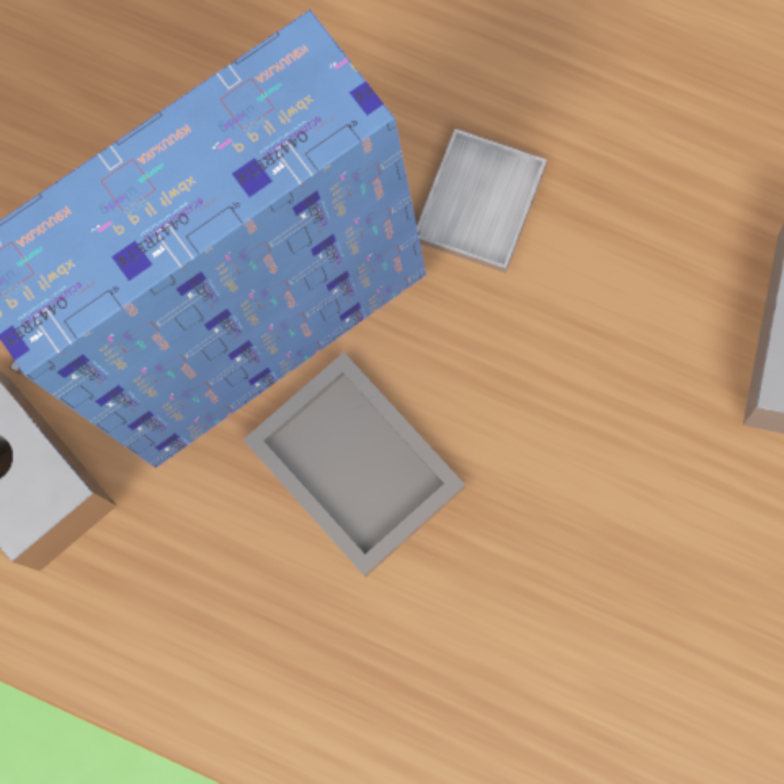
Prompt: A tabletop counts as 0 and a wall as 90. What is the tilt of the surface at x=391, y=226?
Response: 90 degrees.

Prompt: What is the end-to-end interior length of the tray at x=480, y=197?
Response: 64 mm.

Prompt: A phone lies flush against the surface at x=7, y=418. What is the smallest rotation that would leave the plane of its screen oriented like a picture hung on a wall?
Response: 90 degrees.

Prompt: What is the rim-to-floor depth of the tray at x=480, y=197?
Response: 8 mm.

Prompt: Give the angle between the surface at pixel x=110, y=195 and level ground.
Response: 0 degrees.

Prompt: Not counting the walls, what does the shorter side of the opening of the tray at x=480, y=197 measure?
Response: 51 mm.

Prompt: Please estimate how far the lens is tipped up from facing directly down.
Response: 13 degrees.

